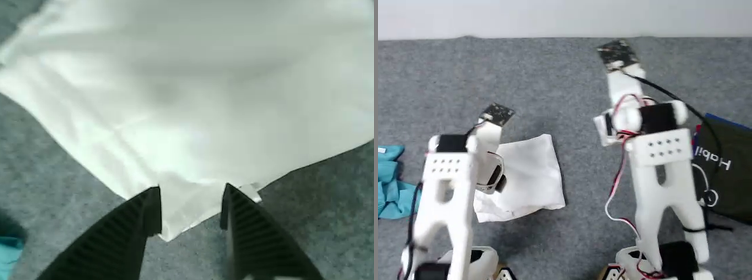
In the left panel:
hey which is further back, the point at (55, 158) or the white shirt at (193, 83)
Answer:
the point at (55, 158)
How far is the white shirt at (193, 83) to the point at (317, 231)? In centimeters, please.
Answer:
13.3 centimeters
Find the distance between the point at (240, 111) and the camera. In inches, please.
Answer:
6.5 inches
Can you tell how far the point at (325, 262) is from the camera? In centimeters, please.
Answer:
21.7 centimeters
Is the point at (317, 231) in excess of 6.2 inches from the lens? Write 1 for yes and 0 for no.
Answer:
1
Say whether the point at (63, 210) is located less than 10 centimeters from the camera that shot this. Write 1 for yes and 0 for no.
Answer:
0
